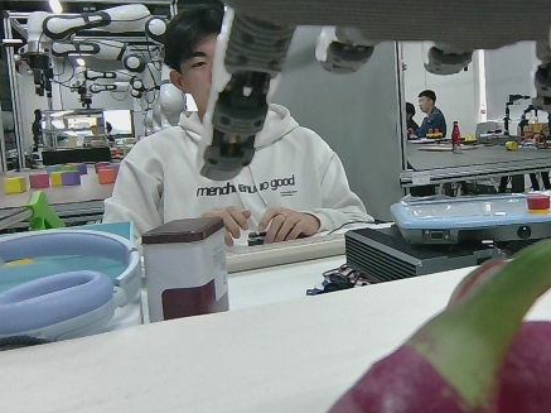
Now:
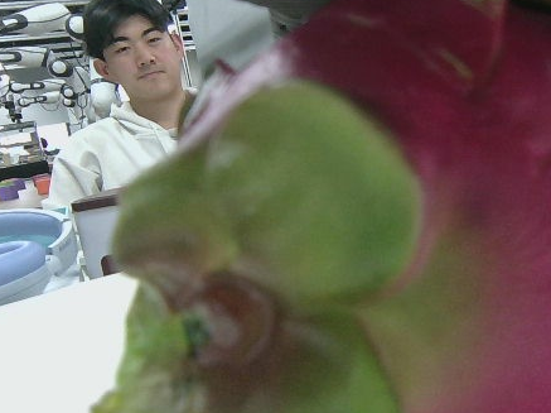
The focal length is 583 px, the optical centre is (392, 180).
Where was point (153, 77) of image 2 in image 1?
hidden
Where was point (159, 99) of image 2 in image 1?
hidden
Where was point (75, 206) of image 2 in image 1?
[144, 239]
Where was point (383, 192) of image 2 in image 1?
out of view
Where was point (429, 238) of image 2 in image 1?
out of view
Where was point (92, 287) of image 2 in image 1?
[155, 333]
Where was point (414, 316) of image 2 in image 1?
out of view
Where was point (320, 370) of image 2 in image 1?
out of view
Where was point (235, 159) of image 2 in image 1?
out of view
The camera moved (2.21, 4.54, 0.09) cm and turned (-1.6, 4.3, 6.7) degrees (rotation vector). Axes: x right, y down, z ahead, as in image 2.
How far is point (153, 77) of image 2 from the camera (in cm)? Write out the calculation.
Match in image 1: hidden, so can't triangulate
Estimated depth ≈ 133.2 cm
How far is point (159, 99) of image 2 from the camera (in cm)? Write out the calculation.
Match in image 1: hidden, so can't triangulate
Estimated depth ≈ 135.4 cm
